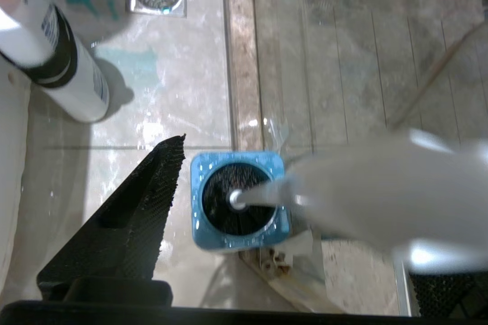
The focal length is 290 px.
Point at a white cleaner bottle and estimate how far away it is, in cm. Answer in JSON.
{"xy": [24, 25], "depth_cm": 24.1}
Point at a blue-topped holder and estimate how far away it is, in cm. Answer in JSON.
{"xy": [210, 238], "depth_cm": 29.2}
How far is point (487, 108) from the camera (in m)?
0.615
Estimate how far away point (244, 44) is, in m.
0.479
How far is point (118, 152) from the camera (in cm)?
44.9
